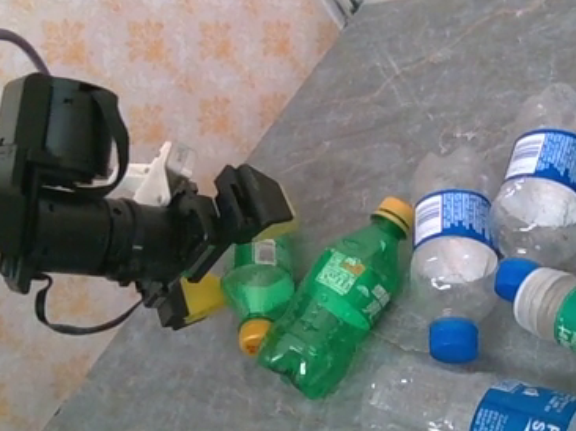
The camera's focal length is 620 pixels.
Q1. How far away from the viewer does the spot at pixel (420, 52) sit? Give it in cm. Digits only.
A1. 66.4

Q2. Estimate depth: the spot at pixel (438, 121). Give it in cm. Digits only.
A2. 57.0

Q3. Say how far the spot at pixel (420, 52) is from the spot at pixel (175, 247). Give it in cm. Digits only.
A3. 36.7

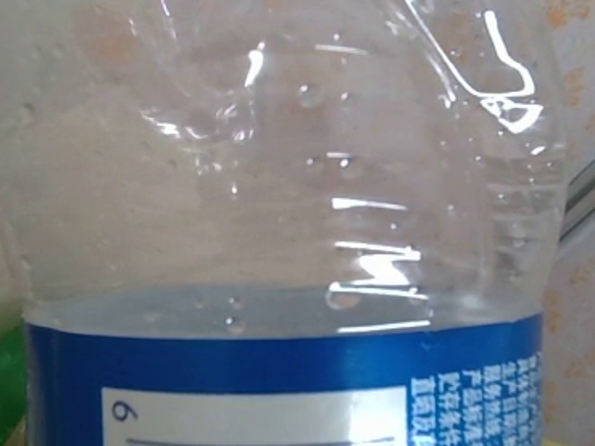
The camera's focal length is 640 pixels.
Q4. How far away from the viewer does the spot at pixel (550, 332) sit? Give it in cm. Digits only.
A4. 66.1

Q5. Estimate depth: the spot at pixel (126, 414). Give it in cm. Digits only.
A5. 5.4

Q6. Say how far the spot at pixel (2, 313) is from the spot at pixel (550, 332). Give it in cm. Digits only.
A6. 54.4

